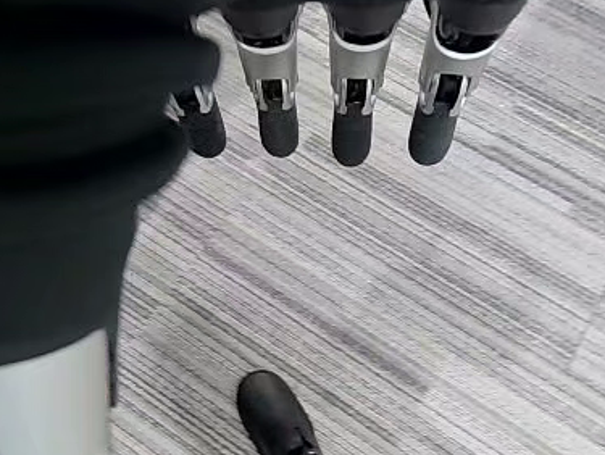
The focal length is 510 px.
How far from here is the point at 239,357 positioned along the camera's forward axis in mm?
590

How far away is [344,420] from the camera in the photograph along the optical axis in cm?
56.0

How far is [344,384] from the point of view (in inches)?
22.65

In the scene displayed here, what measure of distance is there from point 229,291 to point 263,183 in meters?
0.153

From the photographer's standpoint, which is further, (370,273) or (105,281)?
(370,273)

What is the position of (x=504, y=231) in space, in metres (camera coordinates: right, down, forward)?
(0.257, 0.006, 0.646)

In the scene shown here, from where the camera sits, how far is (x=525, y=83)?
0.732m

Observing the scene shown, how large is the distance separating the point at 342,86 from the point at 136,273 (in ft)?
1.725

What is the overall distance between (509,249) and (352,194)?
0.210 m

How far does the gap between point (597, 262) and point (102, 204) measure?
0.690 metres

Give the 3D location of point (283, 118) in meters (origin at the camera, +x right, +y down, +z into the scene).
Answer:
(-0.007, -0.037, 0.176)

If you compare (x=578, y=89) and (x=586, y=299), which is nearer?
(x=586, y=299)

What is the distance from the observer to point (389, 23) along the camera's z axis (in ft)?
0.441

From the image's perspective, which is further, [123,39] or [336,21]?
[336,21]

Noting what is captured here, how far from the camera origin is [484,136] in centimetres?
70.0

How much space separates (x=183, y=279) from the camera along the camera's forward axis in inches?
24.75

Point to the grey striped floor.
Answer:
(597,342)

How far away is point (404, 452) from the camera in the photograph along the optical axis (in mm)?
546
